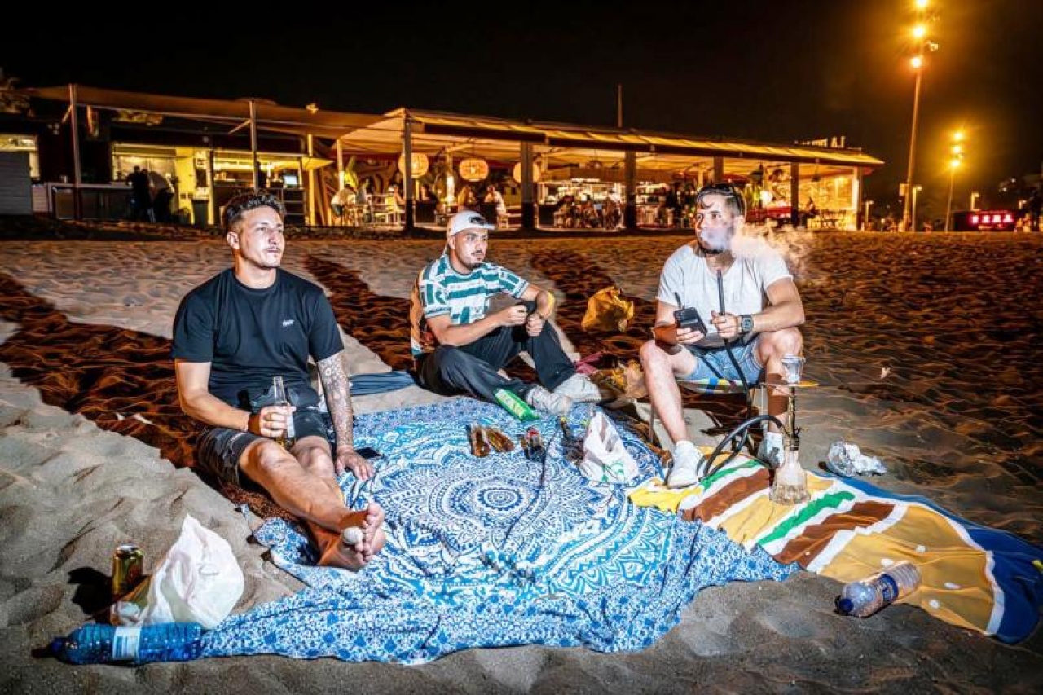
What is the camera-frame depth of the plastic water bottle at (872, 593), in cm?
253.7
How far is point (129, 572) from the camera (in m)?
2.457
